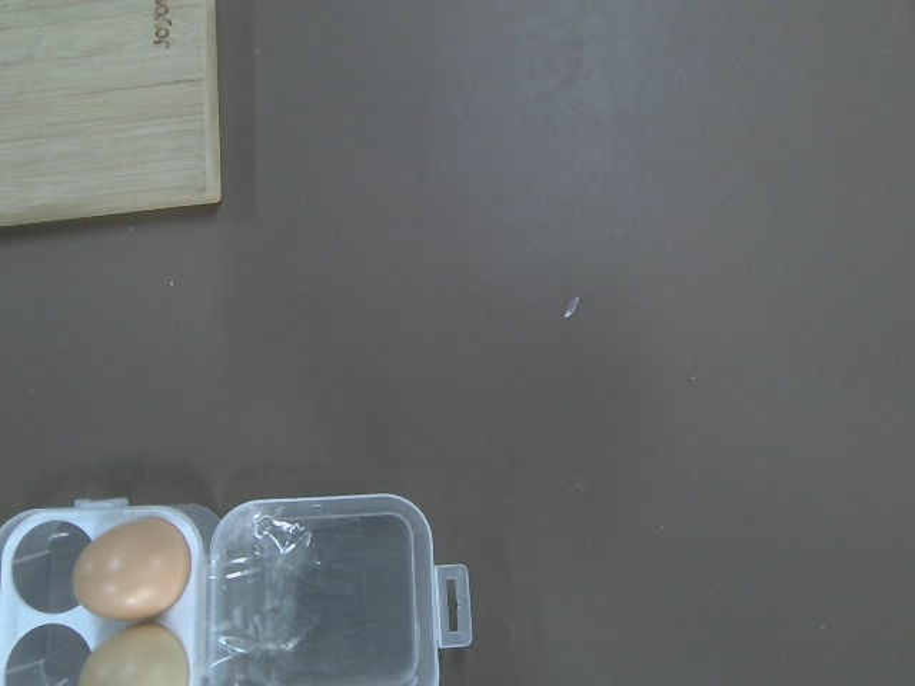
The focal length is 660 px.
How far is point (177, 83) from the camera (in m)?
0.356
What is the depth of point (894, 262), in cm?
33.5
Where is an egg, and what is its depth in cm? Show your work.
Location: (132, 572)
Opposite edges: (116, 526), (147, 617)
Apparent size = √((147 - 116)² + (617 - 526)²) = 96 px
True size ≈ 4.1 cm
Distance from the camera = focal length · true size / apparent size = 660 · 4.1 / 96 = 28.2 cm
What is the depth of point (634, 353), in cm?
33.7
